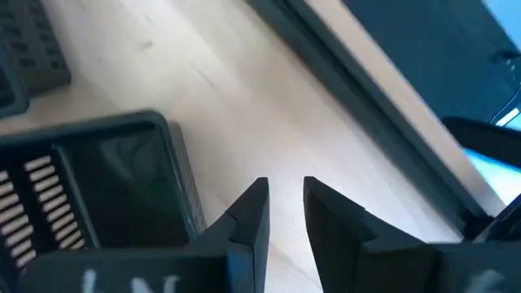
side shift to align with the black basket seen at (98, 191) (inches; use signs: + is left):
4.7
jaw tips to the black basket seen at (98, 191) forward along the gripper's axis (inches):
2.3
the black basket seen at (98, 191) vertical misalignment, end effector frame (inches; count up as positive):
-1.4
